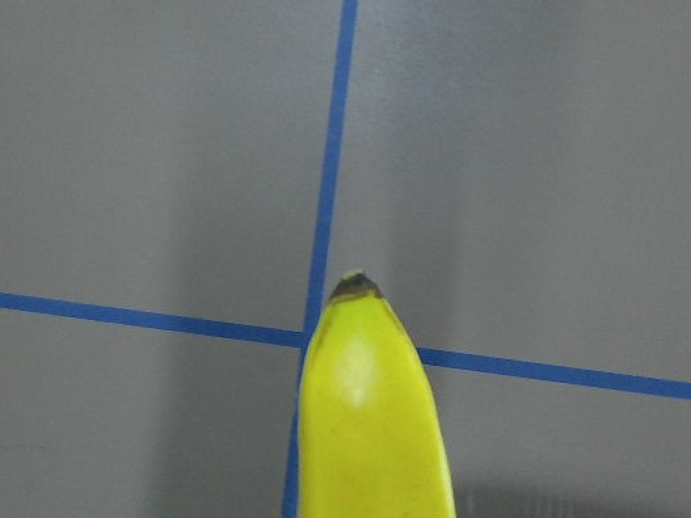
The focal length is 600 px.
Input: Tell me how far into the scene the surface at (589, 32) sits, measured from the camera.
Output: Close to 39.2 cm.
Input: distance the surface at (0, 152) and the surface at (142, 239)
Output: Roughly 11.7 cm in a straight line.
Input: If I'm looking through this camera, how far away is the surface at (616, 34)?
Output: Close to 39.2 cm.
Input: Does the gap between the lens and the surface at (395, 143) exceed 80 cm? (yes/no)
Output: no
